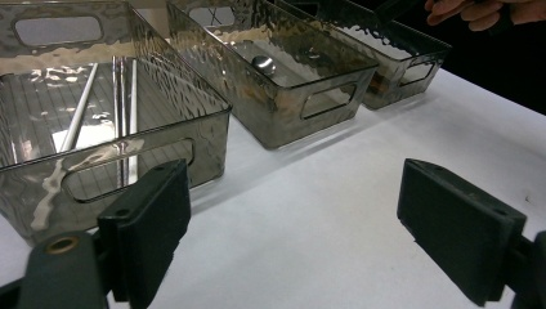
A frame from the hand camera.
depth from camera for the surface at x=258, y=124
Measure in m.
Depth: 0.294 m.

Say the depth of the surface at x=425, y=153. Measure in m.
Its depth is about 0.341 m.

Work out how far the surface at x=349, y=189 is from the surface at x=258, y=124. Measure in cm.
About 11.5 cm.

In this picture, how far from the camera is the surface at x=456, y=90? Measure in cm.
Approximately 49.9 cm.

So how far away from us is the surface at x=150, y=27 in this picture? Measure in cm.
The surface at x=150, y=27 sits about 30.3 cm away.

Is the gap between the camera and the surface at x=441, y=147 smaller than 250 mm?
no

